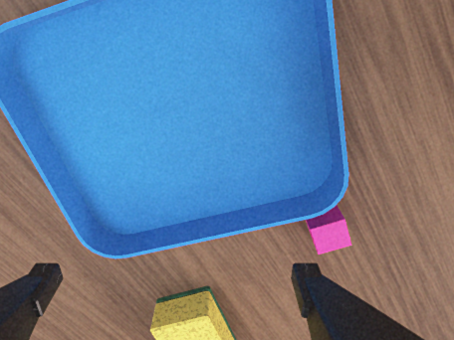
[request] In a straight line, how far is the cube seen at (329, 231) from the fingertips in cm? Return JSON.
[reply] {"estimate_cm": 17.3}
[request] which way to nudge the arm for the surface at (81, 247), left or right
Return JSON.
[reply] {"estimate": "left"}
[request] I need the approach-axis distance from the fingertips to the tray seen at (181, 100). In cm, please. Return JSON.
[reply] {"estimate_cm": 14.6}
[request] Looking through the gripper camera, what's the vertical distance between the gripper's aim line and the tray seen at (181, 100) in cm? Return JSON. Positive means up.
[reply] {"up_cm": 3.0}
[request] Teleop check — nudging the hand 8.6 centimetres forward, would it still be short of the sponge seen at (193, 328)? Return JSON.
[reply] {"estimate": true}
